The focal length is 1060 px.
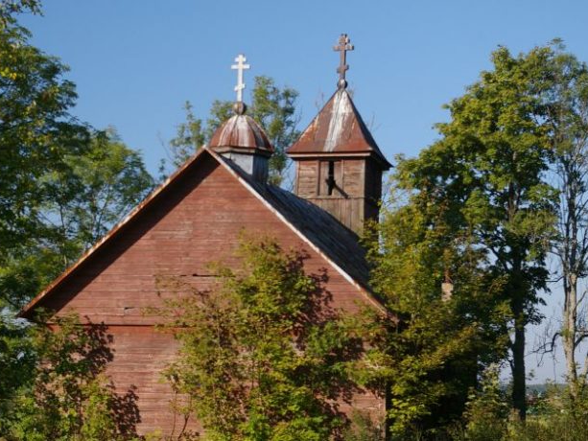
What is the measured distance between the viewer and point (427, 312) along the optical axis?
67.6 feet

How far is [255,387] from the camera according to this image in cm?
2066

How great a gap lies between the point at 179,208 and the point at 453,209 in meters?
12.4

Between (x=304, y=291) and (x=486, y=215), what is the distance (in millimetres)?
12466

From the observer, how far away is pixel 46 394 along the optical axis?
70.3 ft

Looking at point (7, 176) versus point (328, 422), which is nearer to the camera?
point (7, 176)

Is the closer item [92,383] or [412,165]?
[92,383]

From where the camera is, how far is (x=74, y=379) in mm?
21588

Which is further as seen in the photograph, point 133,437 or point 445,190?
point 445,190

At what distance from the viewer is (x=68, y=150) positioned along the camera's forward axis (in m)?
32.3

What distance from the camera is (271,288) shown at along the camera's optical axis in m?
20.8

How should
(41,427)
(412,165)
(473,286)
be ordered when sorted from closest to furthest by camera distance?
(41,427)
(473,286)
(412,165)

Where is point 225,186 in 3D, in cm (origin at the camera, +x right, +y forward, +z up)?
(-145, 2256, 73)

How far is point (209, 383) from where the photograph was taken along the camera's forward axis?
20708mm

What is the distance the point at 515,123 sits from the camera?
32.8m

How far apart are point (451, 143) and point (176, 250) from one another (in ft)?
43.5

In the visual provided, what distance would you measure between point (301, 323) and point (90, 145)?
20808 mm

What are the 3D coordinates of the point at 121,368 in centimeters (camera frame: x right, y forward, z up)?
(-364, 2221, -312)

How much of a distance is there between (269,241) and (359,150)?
38.8ft

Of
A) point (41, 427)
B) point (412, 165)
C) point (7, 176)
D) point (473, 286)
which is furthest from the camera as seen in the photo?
point (412, 165)

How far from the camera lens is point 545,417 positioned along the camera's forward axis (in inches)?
839

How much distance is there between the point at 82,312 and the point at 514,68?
58.3ft

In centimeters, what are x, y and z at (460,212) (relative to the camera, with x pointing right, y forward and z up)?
(510, 3255, 25)
